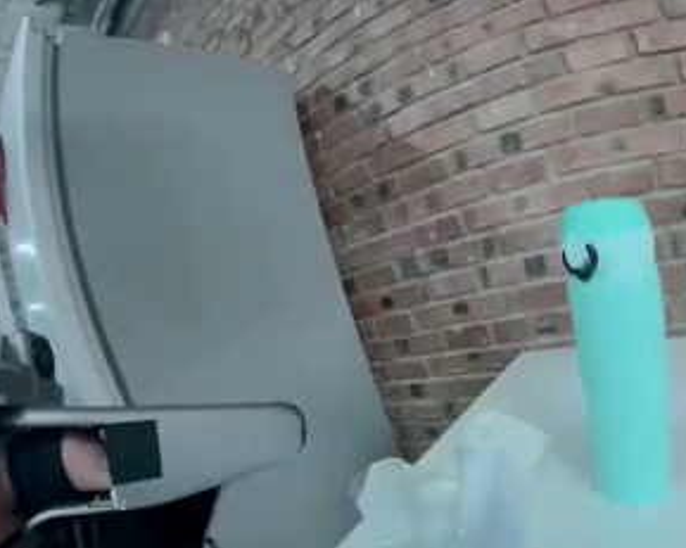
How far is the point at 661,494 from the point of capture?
154mm

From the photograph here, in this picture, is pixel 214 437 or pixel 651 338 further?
pixel 651 338

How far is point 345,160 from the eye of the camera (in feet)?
2.895

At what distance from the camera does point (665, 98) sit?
0.430 m

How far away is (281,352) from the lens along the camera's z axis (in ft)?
2.274

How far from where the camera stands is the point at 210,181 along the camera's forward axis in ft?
2.245

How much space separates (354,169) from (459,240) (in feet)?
0.989

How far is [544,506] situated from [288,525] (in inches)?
20.63

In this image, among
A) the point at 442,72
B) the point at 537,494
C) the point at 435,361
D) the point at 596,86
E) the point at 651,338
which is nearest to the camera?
the point at 651,338

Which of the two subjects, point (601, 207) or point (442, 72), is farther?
point (442, 72)

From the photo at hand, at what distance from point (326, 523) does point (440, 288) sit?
0.538 m

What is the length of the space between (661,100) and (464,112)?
35.0 centimetres

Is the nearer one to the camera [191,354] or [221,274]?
[191,354]

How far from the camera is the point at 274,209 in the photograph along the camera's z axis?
77.0 centimetres

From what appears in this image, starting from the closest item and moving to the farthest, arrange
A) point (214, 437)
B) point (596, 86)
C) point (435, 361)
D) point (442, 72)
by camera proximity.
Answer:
point (214, 437), point (596, 86), point (442, 72), point (435, 361)

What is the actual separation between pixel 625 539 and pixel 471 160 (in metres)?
0.670

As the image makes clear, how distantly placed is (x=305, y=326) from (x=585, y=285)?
0.612 meters

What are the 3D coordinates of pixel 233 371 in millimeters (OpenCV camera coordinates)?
(-186, 151, 621)

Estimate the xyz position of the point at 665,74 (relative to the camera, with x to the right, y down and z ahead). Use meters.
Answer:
(0.457, -0.372, 0.425)

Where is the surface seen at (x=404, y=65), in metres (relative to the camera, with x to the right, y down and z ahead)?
(0.096, -0.434, 0.751)

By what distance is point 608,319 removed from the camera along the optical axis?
0.563 ft

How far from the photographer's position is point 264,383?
65.1cm

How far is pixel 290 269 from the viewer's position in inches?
29.98
